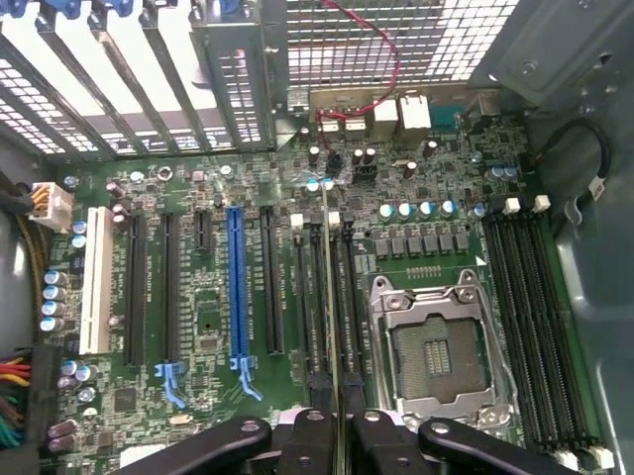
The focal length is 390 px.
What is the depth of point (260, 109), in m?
0.217
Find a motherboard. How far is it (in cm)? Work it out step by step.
Position in the image: (353, 276)
Edge pixels: (56, 294), (565, 292)
Size in the image = sqrt((565 - 56)**2 + (294 - 292)**2) = 509 px
Physical size ~ 31.1 cm
Distance = focal length * physical size / size in the image = 390 * 31.1 / 509 = 23.8 cm
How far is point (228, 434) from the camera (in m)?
0.087
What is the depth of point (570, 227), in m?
0.244
